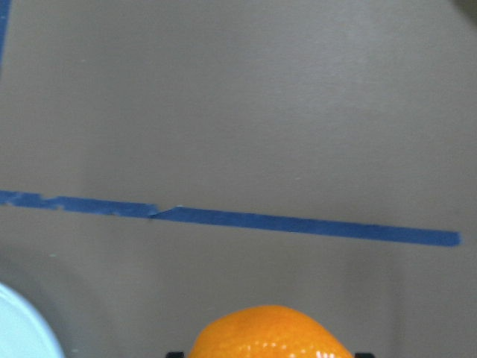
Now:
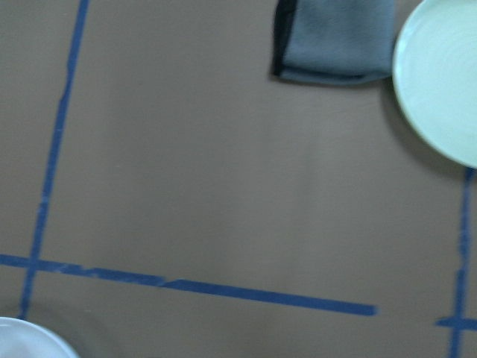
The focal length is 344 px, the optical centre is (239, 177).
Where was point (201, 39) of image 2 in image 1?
out of view
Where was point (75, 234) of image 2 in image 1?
[111, 159]
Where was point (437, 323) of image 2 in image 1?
out of view
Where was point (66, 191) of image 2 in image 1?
[93, 101]
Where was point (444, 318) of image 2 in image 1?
out of view
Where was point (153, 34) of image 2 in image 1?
out of view
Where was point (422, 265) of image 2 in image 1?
out of view
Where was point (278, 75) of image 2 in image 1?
out of view
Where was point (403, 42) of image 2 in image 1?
out of view
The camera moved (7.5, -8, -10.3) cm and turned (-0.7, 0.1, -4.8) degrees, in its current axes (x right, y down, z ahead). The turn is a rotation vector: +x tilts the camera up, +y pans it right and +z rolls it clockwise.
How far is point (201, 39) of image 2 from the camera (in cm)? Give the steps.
Same point in image 1: out of view, so can't triangulate
Depth by eye ≈ 36.5 cm
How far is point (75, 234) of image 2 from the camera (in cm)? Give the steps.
Same point in image 1: (111, 159)
Lens distortion: small
Without the rotation = (111, 159) rotated by (0.7, -0.1, 4.8) degrees = (112, 144)
Disparity in y = 144 − 234 = -90 px
Pixels from centre = 144 − 177 = -33 px
Depth = (focal length × move down − pixels from centre × move ahead) ÷ disparity = (344 × (-8) − (-33) × (-10.3)) ÷ (-90) = (-2752 − 339.9) ÷ (-90) = -3091.9 ÷ (-90) = 34.4 cm
